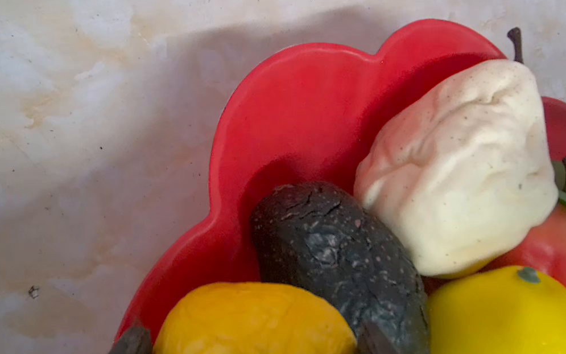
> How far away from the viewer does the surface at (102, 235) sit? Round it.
14 cm.
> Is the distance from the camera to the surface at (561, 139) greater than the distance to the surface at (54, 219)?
Yes.
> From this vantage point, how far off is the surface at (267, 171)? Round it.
15 cm.
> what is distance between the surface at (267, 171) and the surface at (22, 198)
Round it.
9 cm.
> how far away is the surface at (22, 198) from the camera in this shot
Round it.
13 cm.
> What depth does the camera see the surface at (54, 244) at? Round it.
14 cm.
